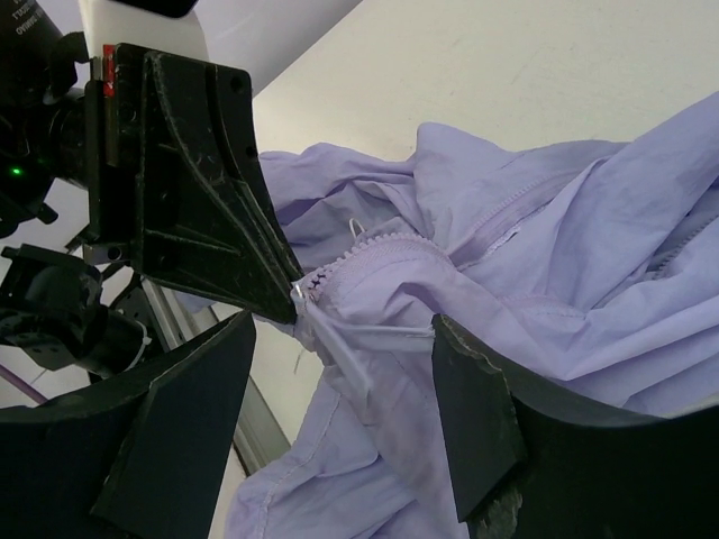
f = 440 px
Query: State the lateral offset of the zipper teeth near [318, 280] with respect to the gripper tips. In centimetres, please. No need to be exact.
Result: left: 1
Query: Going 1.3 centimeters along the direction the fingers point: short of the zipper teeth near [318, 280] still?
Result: yes
